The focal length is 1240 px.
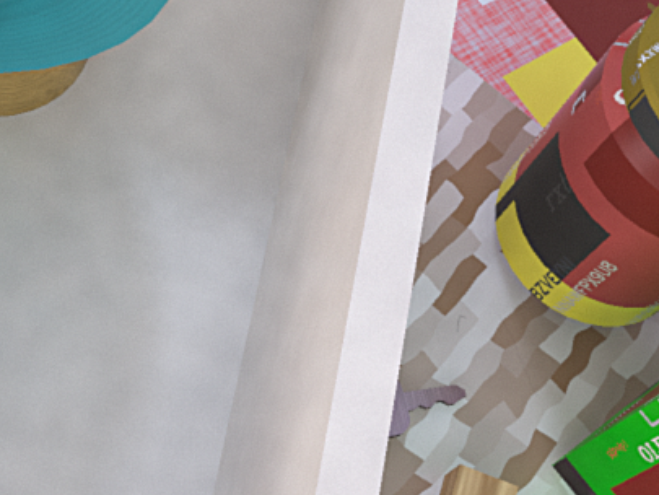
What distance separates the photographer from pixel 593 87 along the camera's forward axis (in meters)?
0.43

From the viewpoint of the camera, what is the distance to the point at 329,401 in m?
0.27

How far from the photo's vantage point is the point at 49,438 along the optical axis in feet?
1.35

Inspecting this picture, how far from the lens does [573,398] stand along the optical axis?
1.561ft

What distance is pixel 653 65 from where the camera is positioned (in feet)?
1.31

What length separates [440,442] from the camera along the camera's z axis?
45.3 cm

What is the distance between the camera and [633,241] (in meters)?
0.43

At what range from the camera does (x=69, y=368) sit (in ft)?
1.39
